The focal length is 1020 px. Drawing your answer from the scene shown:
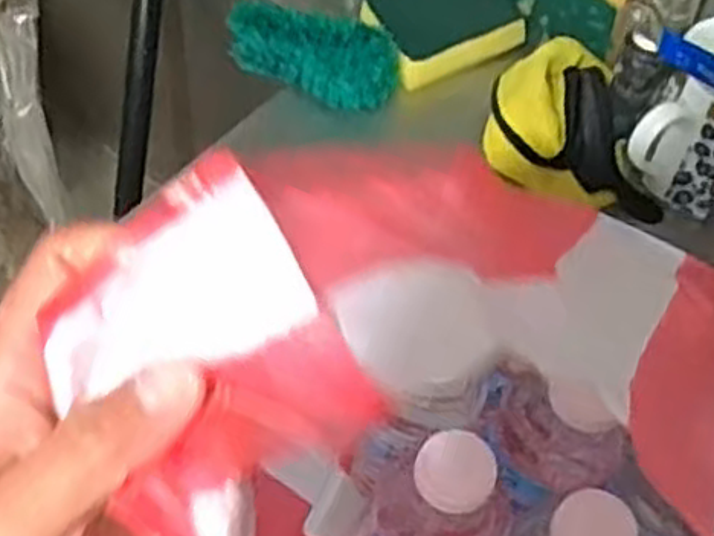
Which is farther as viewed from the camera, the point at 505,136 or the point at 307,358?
the point at 505,136

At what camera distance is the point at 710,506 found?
0.329 m

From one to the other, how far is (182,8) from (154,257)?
67.7 centimetres

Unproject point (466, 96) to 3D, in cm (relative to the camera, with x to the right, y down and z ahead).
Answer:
(8.1, -12.7, 75.9)

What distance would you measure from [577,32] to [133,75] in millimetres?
357

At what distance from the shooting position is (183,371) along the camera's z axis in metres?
0.237

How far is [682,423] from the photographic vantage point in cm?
35.4

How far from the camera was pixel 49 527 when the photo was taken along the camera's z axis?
224 mm

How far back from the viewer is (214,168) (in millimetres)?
216

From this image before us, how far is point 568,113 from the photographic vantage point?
2.192 feet

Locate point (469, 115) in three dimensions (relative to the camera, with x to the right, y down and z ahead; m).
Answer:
(0.084, -0.114, 0.763)

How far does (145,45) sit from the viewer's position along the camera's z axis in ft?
2.723

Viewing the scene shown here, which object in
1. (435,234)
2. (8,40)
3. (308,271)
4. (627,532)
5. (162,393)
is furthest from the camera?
(8,40)

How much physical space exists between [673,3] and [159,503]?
46.4 cm

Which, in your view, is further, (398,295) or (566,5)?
(566,5)

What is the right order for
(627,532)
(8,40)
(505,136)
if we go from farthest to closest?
(8,40) → (505,136) → (627,532)

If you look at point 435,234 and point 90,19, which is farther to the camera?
point 90,19

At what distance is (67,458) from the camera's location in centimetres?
22.7

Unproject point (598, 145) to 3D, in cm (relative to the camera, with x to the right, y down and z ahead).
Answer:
(15.9, -8.0, 67.2)

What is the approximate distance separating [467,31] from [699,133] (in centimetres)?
19.5

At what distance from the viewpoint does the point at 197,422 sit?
0.241m

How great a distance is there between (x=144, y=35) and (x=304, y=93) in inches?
7.22

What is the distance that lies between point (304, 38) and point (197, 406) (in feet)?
1.698
